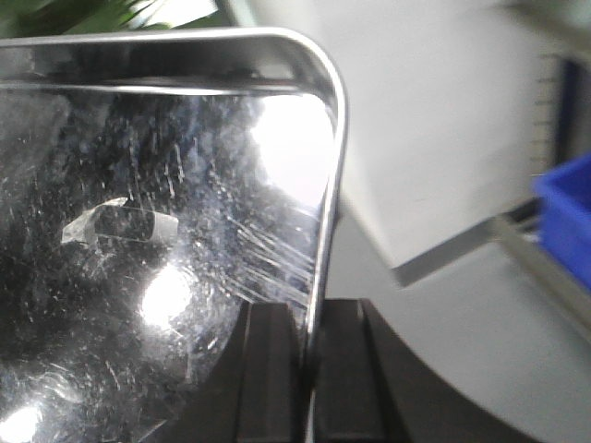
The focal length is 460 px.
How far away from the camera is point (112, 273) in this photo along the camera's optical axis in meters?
0.168

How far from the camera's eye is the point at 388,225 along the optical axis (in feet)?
3.925

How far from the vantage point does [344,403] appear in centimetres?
7.9

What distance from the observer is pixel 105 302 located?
0.545ft

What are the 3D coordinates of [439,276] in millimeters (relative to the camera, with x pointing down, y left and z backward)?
(201, -416, -1315)

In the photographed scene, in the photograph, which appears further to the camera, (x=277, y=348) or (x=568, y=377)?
(x=568, y=377)

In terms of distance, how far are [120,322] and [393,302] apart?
1204mm

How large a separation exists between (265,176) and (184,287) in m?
0.047

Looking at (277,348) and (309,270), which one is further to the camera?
(309,270)

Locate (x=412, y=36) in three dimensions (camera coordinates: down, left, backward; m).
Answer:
(-0.294, -0.204, -0.792)

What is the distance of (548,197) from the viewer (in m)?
0.879

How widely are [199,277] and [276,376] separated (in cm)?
7.8

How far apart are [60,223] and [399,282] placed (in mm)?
1236

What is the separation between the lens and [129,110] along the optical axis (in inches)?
7.29

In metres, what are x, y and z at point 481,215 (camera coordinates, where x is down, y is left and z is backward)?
(0.025, -0.526, -1.286)

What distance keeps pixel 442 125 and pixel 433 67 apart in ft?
0.596

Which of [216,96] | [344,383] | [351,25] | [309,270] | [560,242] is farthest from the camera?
[560,242]

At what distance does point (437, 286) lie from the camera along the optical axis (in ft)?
4.120

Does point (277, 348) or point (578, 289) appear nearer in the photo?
point (277, 348)

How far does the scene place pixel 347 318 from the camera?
0.334ft

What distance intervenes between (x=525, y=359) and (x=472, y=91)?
59.1 cm

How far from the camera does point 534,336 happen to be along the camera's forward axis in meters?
1.027

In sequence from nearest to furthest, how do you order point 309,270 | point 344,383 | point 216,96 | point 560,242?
1. point 344,383
2. point 309,270
3. point 216,96
4. point 560,242
